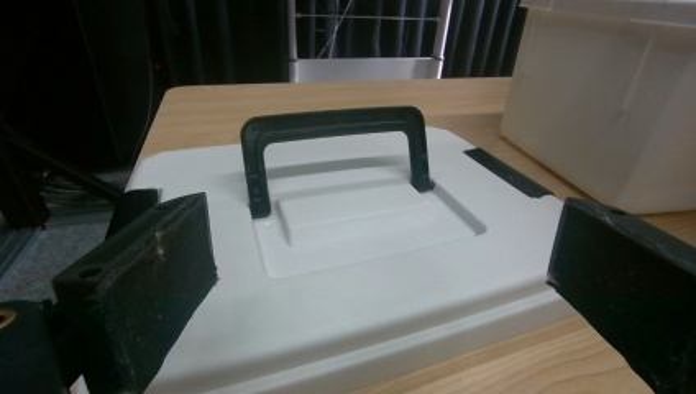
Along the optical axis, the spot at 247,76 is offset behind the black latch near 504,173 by 161.0 cm.
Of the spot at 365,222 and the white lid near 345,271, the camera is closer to the white lid near 345,271.
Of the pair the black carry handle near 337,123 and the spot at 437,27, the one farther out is the spot at 437,27.
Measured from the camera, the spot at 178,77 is 154.5 cm away.
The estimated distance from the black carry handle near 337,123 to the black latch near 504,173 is 11.9 cm.
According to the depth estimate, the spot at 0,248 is 107.9 cm from the camera.
